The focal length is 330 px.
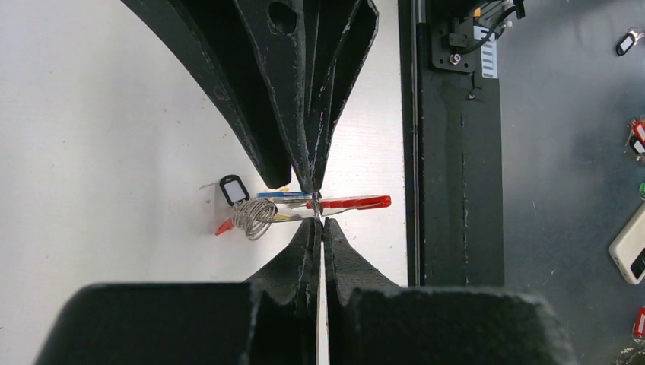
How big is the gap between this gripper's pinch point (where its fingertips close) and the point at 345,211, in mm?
240

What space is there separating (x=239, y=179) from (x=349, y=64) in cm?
24.0

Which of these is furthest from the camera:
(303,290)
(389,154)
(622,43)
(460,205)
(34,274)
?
(622,43)

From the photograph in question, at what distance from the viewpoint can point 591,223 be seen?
51.5cm

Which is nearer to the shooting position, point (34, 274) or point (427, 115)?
point (34, 274)

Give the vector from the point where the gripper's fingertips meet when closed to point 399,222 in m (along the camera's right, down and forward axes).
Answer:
(0.091, 0.027, 0.260)

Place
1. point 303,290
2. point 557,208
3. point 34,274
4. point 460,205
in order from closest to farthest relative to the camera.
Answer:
point 303,290, point 34,274, point 460,205, point 557,208

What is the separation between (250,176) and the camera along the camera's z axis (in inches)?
14.00

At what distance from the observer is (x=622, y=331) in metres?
0.527

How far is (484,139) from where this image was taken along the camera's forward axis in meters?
0.455

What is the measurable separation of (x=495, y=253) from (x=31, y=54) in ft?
1.863

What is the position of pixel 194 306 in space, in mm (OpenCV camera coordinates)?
(-13, 12, 32)

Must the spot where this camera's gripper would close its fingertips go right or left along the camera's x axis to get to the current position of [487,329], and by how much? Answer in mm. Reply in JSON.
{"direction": "right", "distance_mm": 17}

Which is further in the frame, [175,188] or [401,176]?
[401,176]

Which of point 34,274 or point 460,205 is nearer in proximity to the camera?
point 34,274

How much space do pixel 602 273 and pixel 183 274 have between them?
0.613m

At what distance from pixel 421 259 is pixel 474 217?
9.5cm

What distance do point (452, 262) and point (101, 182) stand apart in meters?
0.410

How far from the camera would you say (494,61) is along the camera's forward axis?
46.5 cm

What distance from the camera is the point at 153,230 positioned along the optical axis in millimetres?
325

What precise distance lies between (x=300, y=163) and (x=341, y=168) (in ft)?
0.847

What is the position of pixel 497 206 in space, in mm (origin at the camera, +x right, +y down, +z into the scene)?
(237, 29, 457)

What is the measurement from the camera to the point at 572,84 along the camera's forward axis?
514 millimetres

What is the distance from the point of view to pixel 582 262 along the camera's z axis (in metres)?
0.506

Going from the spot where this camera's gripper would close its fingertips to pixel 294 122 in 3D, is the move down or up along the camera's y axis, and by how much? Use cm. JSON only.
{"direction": "up", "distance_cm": 4.1}

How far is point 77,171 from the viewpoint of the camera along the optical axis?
1.007 feet

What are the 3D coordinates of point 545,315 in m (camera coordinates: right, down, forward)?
(0.021, 0.013, 0.032)
